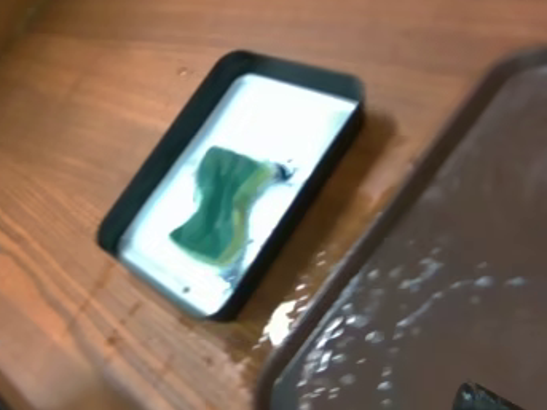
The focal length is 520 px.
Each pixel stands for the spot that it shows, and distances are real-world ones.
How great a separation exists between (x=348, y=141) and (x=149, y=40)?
375 millimetres

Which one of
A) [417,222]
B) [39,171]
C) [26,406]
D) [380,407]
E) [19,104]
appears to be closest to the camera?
[380,407]

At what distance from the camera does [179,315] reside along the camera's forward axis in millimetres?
491

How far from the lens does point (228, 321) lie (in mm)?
469

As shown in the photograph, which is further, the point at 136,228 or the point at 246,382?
the point at 136,228

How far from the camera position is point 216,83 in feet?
1.922

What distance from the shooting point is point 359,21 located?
0.588m

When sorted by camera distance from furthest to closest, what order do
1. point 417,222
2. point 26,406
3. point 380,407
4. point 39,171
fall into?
point 39,171 > point 26,406 > point 417,222 > point 380,407

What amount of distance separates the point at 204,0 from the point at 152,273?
0.405m

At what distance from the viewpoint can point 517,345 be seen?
1.252 feet

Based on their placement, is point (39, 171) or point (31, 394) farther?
point (39, 171)

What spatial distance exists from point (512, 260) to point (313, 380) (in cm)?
17.5

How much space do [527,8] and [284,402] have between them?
16.53 inches

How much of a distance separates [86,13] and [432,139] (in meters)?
0.626

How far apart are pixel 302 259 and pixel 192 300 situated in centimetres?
11.2

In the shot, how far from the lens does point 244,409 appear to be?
42.7 cm

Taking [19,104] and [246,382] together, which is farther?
[19,104]

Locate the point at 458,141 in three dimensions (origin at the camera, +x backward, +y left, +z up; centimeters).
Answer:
(-47.2, -15.6, 5.5)

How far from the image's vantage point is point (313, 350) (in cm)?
43.0

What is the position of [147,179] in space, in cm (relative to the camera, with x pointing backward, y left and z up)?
(-55.9, 14.0, 2.8)

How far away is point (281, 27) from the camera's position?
2.075 ft

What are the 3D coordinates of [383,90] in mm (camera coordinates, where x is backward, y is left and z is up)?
(-533, -106, 113)

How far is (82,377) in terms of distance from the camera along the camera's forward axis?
1.636 ft
